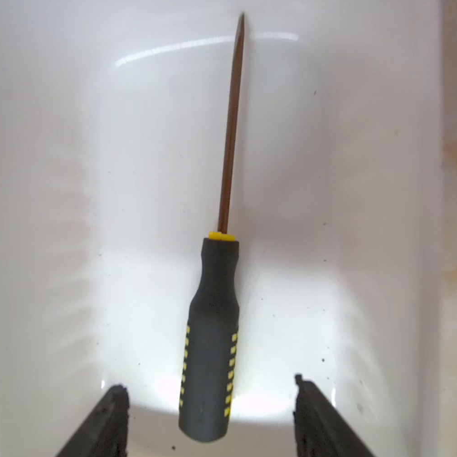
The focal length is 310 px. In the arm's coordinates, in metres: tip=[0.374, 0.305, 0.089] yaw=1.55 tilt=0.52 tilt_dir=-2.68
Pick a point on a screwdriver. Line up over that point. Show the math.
Screwdriver: at (210, 337)
Going straight down, the gripper lands at: (228, 351)
Gap right in the picture ~ -0.007 m
Gap up in the picture ~ 0.007 m
Picture right, in the arm's axes = (cos(yaw), sin(yaw)) = (cos(1.55), sin(1.55)) = (0.021, 1.000)
Picture up, in the arm's axes = (-sin(yaw), cos(yaw)) = (-1.000, 0.021)
Move = gap right * picture right + gap up * picture up = -0.007 * (0.021, 1.000) + 0.007 * (-1.000, 0.021) = (-0.007, -0.007) m
Goal = tip + move = (0.374, 0.305) + (-0.007, -0.007) = (0.367, 0.298) m
Length of the move = sqrt((-0.007)**2 + (-0.007)**2) = 0.010 m
Lined up to begin with (within 0.02 m)? 0.010 < 0.02, so yes
